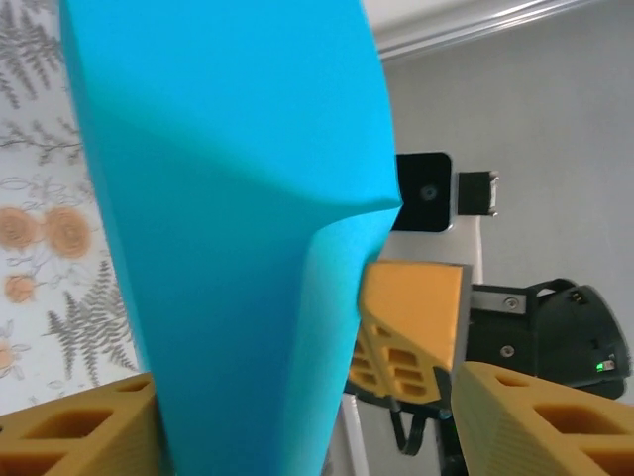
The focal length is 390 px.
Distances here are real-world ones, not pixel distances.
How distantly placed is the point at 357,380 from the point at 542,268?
64.9 centimetres

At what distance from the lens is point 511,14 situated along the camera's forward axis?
686mm

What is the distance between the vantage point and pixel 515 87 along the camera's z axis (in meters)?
0.707

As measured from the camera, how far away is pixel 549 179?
0.680 metres

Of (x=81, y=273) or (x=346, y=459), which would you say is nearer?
(x=81, y=273)

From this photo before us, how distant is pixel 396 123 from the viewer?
2.539ft

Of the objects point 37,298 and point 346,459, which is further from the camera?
point 346,459

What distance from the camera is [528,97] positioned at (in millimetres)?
699

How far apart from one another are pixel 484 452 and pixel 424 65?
31.77 inches

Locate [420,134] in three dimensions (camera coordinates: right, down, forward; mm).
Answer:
(210, -202, 758)

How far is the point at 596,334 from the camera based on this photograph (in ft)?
0.685

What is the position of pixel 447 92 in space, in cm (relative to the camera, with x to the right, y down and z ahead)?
(25.9, -27.9, 74.5)

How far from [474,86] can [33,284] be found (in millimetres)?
750

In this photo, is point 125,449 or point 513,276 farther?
point 513,276

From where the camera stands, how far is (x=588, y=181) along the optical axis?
658mm

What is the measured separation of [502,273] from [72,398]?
0.732 m

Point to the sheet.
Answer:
[229, 198]

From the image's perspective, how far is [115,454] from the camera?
62 mm
